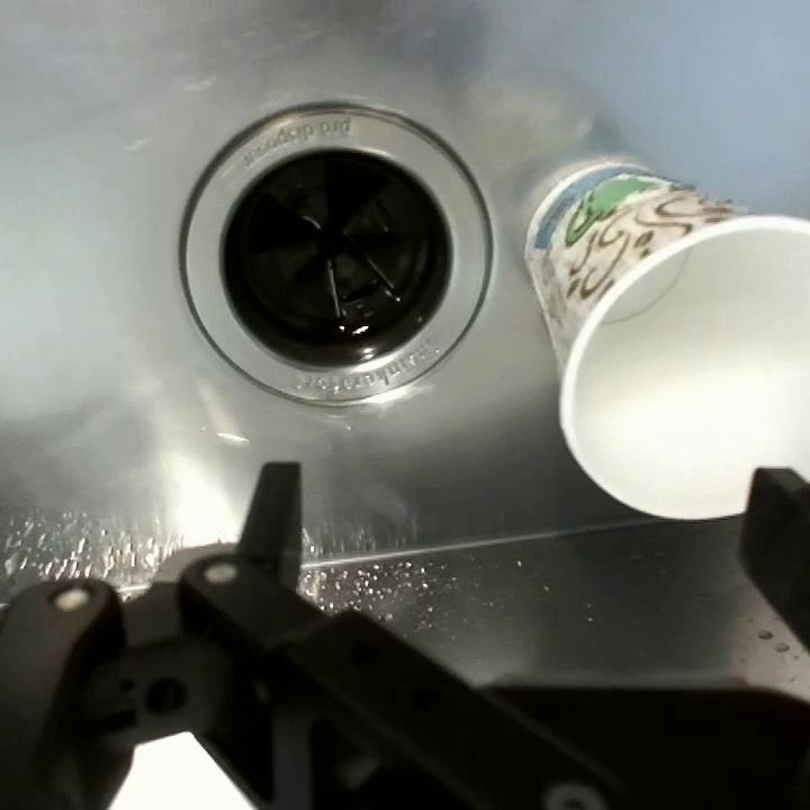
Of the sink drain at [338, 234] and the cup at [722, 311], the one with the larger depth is the sink drain.
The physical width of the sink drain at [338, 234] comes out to 11.5 centimetres.
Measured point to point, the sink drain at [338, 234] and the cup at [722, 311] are 15.0 centimetres apart.
